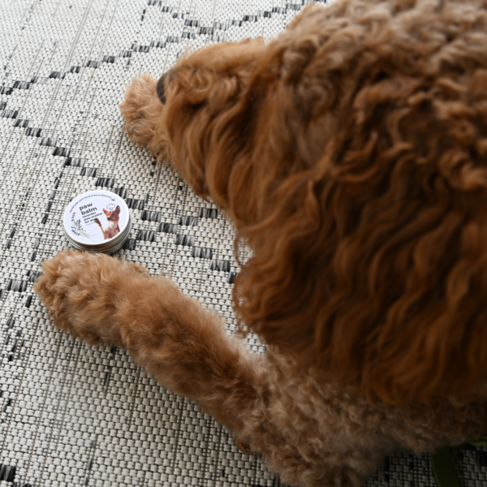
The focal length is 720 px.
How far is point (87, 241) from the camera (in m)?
0.727
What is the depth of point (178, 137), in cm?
57.7
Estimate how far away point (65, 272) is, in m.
0.697
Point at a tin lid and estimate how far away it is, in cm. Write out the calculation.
Position in the image: (96, 221)
Endpoints: (64, 224), (130, 217)
Span in pixels = sqrt((130 - 64)^2 + (224 - 217)^2) = 66 px
True span ≈ 6.8 cm
Depth = focal length * true span / span in pixels = 720 * 6.8 / 66 = 74.2 cm
